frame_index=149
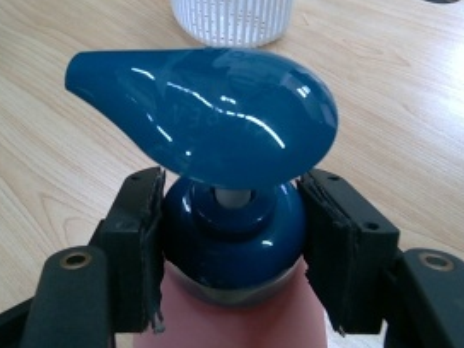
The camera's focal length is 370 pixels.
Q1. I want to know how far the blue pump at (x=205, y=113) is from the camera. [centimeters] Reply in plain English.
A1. The blue pump at (x=205, y=113) sits 5.7cm from the camera.

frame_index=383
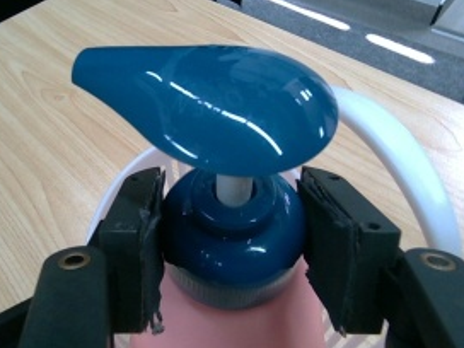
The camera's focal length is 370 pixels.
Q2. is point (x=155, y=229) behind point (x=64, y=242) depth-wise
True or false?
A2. False

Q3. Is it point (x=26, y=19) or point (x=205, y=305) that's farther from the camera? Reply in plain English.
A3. Between point (x=26, y=19) and point (x=205, y=305), the more distant from the lens is point (x=26, y=19).

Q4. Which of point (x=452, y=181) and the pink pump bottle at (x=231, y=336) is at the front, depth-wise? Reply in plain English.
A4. Between point (x=452, y=181) and the pink pump bottle at (x=231, y=336), the one that comes first in depth is the pink pump bottle at (x=231, y=336).

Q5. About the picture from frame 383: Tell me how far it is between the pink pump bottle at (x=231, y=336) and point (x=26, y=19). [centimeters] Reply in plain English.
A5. Point (x=26, y=19) lies at a distance from the pink pump bottle at (x=231, y=336) of about 44.3cm.

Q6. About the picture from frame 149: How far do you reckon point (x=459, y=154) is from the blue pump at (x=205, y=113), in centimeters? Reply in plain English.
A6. The estimated distance from the blue pump at (x=205, y=113) to point (x=459, y=154) is 27.0cm.

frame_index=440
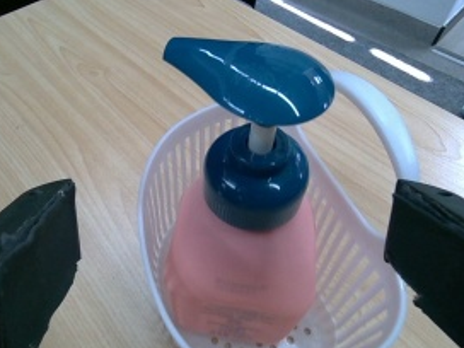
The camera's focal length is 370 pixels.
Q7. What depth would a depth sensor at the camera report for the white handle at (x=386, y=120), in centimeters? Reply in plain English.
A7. The white handle at (x=386, y=120) lies at roughly 13.4cm from the camera.

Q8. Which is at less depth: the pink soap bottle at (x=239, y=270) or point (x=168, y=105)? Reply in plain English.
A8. Out of the pink soap bottle at (x=239, y=270) and point (x=168, y=105), closest to the camera is the pink soap bottle at (x=239, y=270).

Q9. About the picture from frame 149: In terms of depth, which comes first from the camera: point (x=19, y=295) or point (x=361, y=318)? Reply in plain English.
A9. Of point (x=19, y=295) and point (x=361, y=318), nearest the camera position is point (x=361, y=318).

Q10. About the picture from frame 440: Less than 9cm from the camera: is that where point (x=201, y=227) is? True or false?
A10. False

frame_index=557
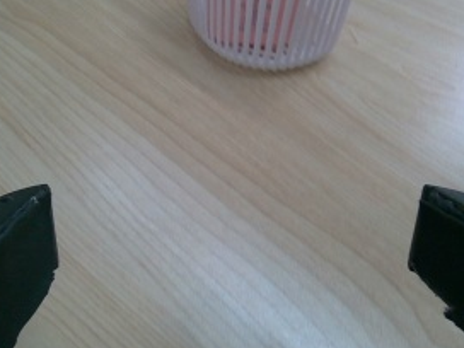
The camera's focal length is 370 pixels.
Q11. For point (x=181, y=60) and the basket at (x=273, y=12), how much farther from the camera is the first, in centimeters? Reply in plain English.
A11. Subtracting the depth of the basket at (x=273, y=12) from that of point (x=181, y=60) gives 5.1cm.

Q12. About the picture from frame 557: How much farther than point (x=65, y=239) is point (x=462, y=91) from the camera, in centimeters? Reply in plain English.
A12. Point (x=462, y=91) is farther from the camera than point (x=65, y=239) by 7.7cm.

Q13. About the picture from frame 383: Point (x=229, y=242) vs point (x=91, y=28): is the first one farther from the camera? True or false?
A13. False

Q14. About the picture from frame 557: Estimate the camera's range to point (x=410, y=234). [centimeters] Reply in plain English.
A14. In camera coordinates, point (x=410, y=234) has a depth of 19.9cm.

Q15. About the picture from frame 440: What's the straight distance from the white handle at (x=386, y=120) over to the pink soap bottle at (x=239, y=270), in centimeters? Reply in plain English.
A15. The straight-line distance between the white handle at (x=386, y=120) and the pink soap bottle at (x=239, y=270) is 7.6cm.

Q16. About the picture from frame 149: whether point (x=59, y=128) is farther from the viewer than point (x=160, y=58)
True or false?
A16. True

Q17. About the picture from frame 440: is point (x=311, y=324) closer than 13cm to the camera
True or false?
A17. False

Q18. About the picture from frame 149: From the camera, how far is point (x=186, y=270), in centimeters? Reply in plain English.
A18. The scene depth at point (x=186, y=270) is 8.1cm.

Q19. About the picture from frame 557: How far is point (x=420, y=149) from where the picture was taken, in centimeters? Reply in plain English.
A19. From where the picture was taken, point (x=420, y=149) is about 23.2cm away.

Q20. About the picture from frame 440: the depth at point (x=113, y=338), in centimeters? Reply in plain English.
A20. Measured from the camera, point (x=113, y=338) is 21.3cm away.

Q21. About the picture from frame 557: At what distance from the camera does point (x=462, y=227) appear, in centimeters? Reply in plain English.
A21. The range from the camera to point (x=462, y=227) is 7.8cm.

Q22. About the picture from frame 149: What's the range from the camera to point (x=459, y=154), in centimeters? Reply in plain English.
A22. Relative to the camera, point (x=459, y=154) sits at a depth of 27.3cm.

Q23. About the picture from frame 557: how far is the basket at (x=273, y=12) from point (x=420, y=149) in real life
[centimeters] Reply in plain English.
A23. The distance from point (x=420, y=149) to the basket at (x=273, y=12) is 11.9cm.

